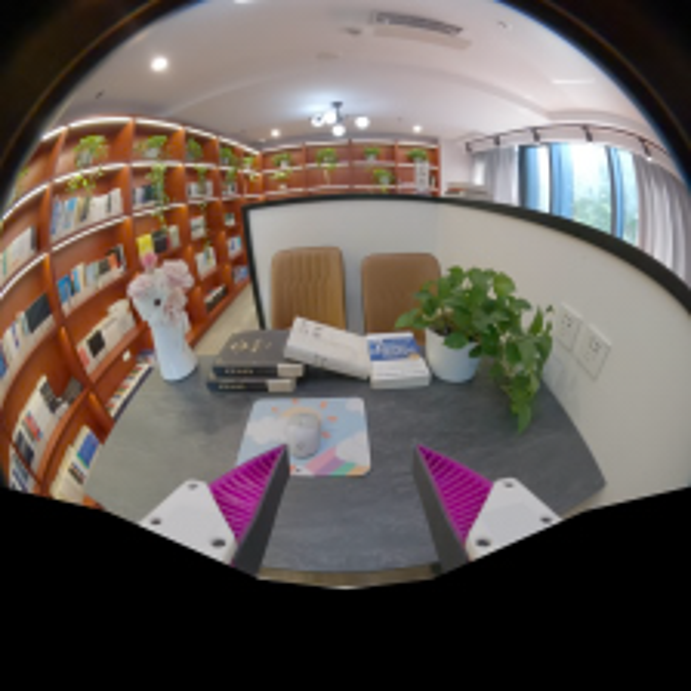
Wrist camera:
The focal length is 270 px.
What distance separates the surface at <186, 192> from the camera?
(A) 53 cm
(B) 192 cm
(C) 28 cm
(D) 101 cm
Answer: (B) 192 cm
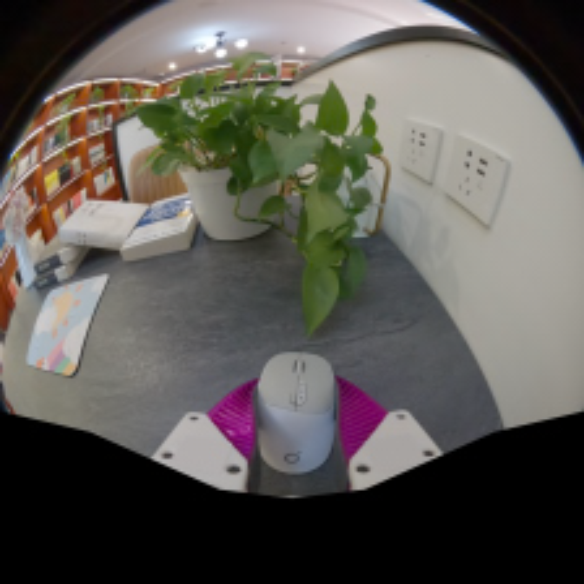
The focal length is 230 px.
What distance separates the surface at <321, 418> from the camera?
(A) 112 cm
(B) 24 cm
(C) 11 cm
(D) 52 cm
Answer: (C) 11 cm
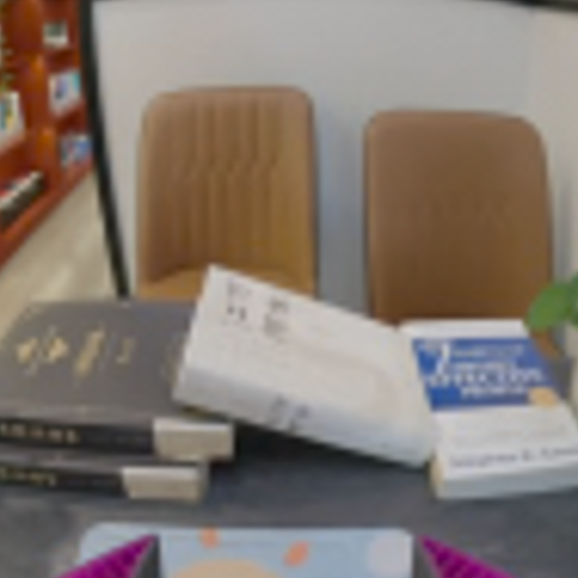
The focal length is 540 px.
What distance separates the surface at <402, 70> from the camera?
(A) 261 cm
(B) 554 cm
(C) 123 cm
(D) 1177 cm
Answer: (C) 123 cm
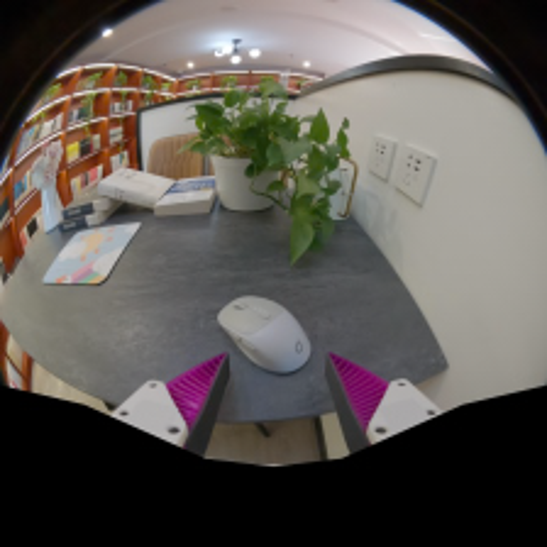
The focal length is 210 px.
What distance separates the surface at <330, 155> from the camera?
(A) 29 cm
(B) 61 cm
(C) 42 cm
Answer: (A) 29 cm
